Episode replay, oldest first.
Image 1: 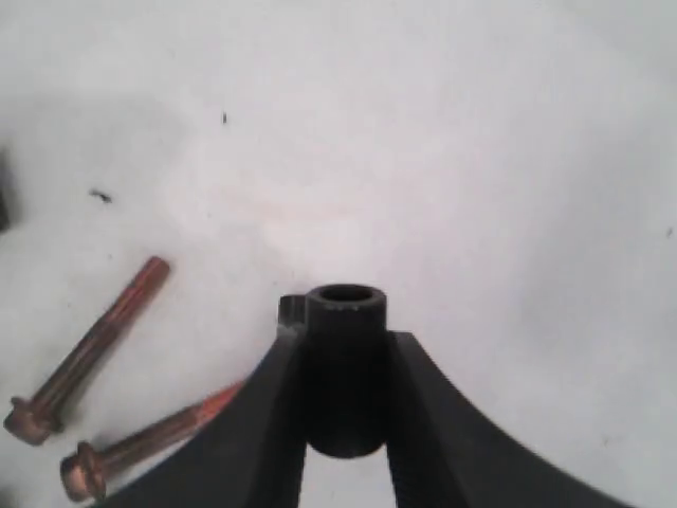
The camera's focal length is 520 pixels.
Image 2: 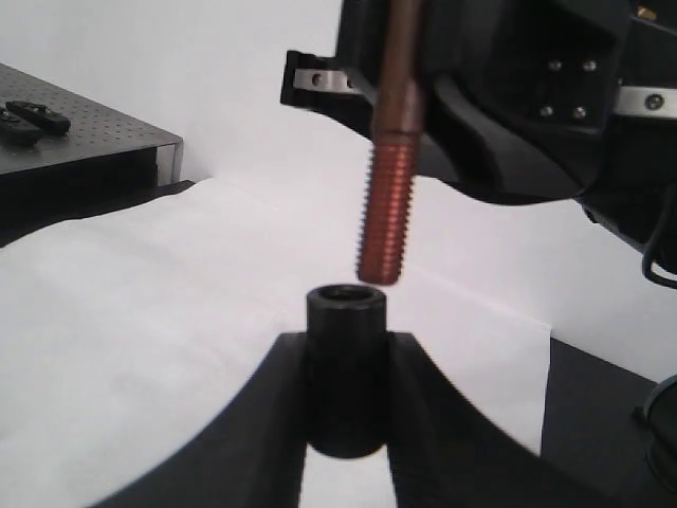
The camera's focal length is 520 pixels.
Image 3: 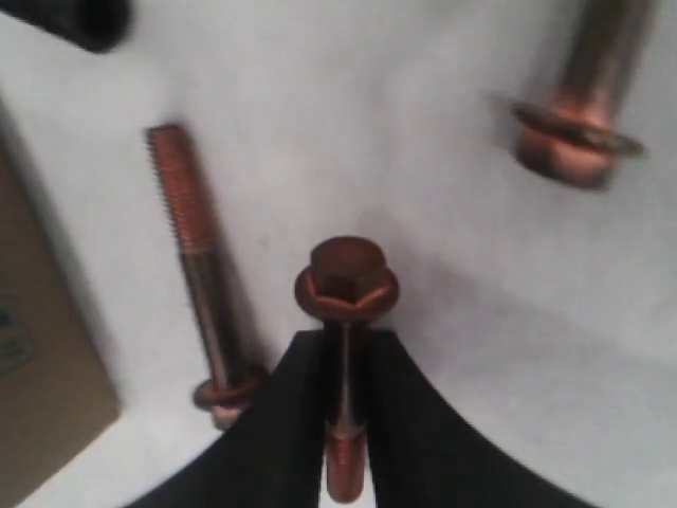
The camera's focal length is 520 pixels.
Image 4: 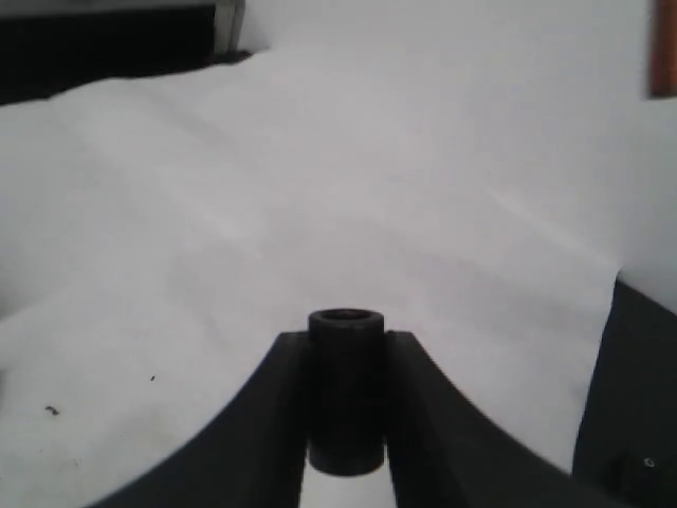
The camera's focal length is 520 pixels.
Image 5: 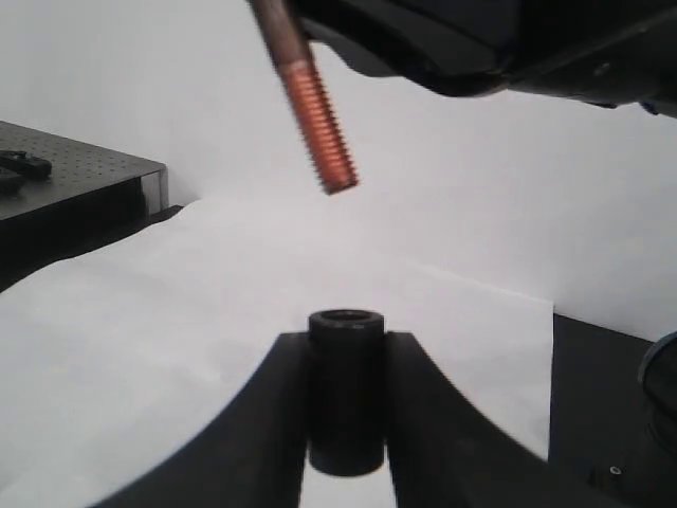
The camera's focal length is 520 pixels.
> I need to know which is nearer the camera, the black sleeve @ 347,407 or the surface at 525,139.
the black sleeve @ 347,407
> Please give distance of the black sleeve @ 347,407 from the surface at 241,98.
28.4 inches
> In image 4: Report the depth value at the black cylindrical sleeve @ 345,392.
4.2 inches
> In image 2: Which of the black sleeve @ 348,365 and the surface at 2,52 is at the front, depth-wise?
the black sleeve @ 348,365
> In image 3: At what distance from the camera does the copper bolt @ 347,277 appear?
3.7 inches
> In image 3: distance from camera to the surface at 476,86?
3.8 inches
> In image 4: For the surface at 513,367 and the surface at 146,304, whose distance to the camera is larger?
the surface at 513,367
